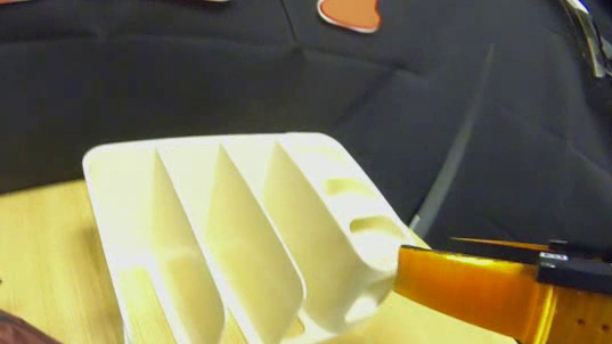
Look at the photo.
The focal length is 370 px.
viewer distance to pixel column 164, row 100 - 0.559 m.
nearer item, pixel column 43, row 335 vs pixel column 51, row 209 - Pixel column 43, row 335.
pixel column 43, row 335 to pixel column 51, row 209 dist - 0.303 m.
